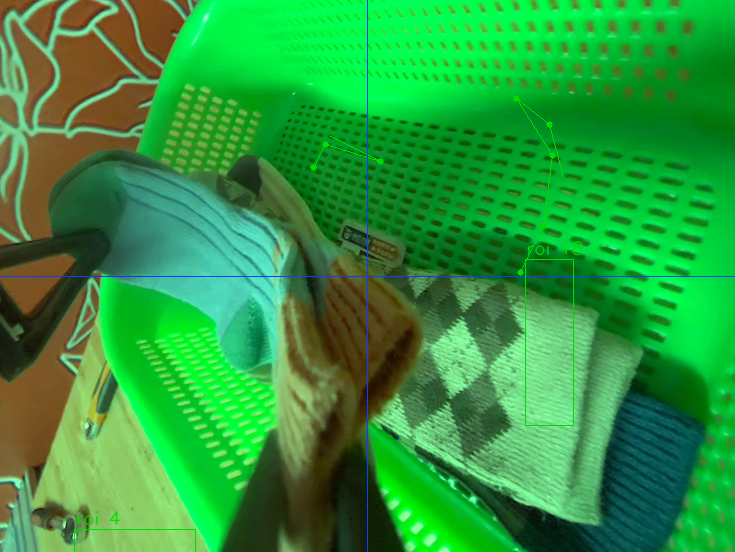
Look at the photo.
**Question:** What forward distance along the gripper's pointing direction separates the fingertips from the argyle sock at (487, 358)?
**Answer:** Approx. 78 millimeters.

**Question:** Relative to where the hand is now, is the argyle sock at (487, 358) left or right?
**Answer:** Right.

